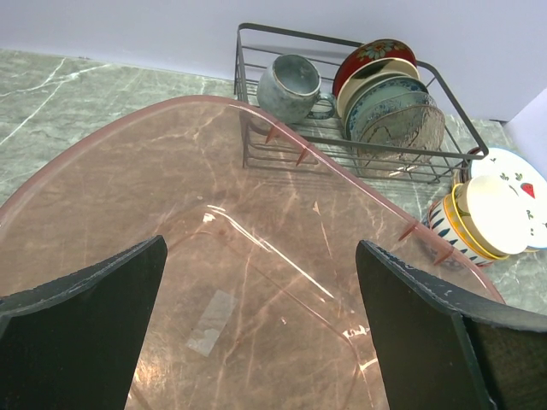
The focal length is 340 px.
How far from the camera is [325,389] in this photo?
0.374 metres

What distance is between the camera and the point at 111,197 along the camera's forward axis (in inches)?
13.42

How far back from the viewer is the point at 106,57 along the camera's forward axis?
0.562 metres

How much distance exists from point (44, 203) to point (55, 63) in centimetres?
38.7

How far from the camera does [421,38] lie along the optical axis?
62.6 centimetres

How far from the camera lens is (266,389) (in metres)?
0.356

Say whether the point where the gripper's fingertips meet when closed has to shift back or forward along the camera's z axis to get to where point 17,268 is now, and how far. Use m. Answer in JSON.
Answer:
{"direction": "forward", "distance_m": 0.112}

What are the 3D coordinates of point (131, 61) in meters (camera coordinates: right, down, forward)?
(-0.245, -0.252, 0.575)

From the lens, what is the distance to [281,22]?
1.839ft

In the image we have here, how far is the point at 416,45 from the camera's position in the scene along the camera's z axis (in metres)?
0.638

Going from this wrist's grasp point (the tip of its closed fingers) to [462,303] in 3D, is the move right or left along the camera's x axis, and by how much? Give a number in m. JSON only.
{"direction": "right", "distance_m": 0.051}

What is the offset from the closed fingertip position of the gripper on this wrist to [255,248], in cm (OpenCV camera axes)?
(-1.6, 3.8, 29.9)

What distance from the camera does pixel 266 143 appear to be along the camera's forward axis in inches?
14.73

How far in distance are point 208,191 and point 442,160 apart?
49.4cm

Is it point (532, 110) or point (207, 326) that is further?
point (532, 110)

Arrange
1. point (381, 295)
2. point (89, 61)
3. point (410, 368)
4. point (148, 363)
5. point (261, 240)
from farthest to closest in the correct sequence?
point (89, 61), point (261, 240), point (148, 363), point (381, 295), point (410, 368)

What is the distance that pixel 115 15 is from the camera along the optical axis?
0.511 m

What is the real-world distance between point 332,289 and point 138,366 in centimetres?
24.8

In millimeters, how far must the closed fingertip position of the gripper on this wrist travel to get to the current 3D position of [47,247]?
240

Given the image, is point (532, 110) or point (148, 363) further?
point (532, 110)

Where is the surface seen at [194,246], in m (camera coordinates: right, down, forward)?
(-0.099, 0.050, 0.425)

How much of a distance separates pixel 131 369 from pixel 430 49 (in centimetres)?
74.0

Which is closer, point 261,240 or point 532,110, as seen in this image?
point 261,240

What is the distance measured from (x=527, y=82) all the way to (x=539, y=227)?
0.383 metres

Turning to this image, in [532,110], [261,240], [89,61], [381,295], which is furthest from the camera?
[532,110]

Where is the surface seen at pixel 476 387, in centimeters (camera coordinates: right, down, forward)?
(3.9, 3.5, 6.4)

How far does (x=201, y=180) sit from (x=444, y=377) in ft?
1.293
